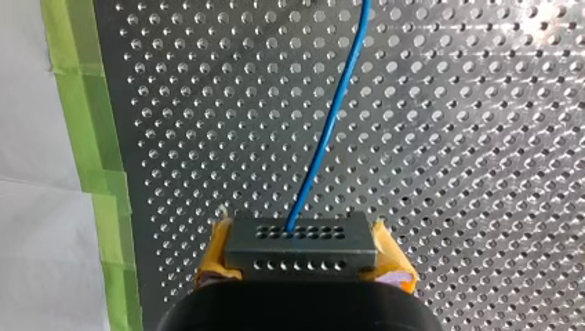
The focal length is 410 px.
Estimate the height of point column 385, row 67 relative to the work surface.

It's 0.0 inches up.

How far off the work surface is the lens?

The camera is at 14.2 inches.

